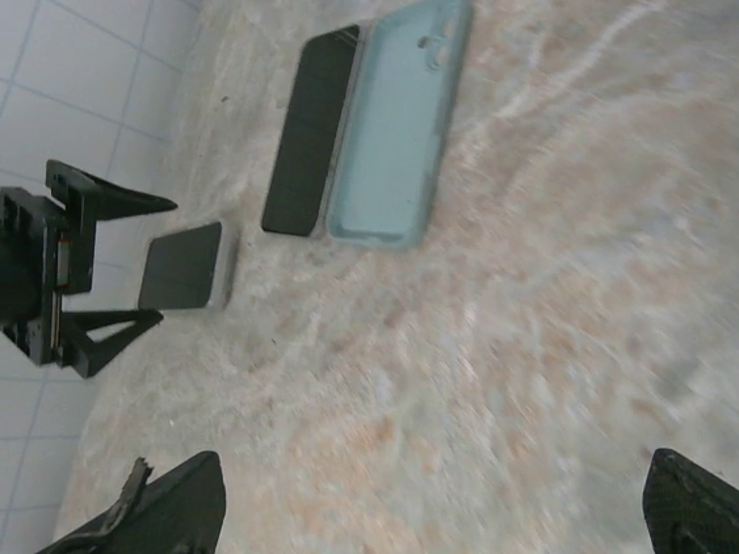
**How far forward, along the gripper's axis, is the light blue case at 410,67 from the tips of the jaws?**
27.0 cm

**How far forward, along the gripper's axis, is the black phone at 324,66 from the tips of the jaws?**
31.5 cm

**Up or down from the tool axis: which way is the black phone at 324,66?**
up

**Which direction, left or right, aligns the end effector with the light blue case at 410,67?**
left

